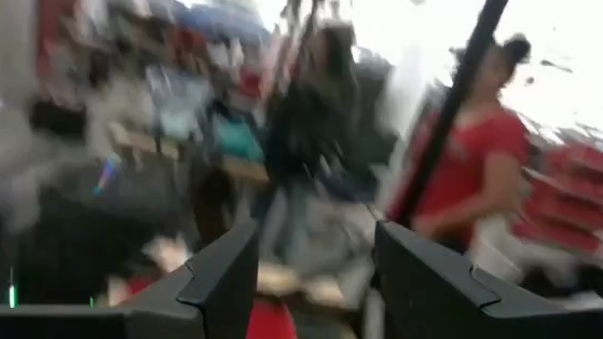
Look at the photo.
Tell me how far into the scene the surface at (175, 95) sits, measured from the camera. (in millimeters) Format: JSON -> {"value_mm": 1891}
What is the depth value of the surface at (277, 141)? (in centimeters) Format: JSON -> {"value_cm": 203.8}
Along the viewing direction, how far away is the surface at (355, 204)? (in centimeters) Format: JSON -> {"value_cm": 349.3}
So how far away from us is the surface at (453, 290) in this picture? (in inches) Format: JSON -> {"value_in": 2.6}
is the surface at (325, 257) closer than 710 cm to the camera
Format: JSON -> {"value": true}
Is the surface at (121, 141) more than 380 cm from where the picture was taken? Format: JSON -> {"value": false}
